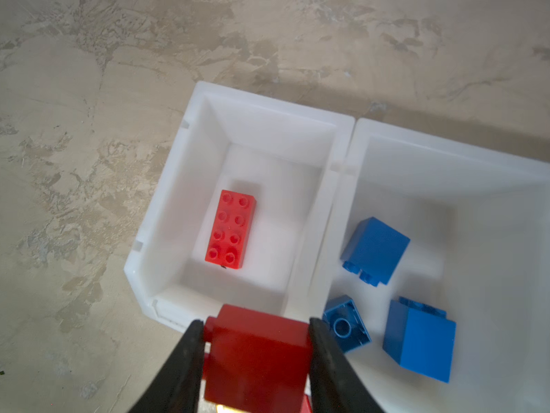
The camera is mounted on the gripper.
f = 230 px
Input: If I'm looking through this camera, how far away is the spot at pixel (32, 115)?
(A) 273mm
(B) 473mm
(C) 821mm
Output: (A)
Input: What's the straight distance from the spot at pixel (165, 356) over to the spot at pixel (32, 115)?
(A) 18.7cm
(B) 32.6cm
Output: (B)
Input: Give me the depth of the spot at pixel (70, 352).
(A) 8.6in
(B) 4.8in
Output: (A)
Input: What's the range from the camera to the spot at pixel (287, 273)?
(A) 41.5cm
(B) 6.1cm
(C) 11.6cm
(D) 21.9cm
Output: (D)
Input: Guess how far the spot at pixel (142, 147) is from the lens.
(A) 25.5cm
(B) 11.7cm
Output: (A)
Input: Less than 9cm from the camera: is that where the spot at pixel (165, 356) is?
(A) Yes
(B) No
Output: (B)
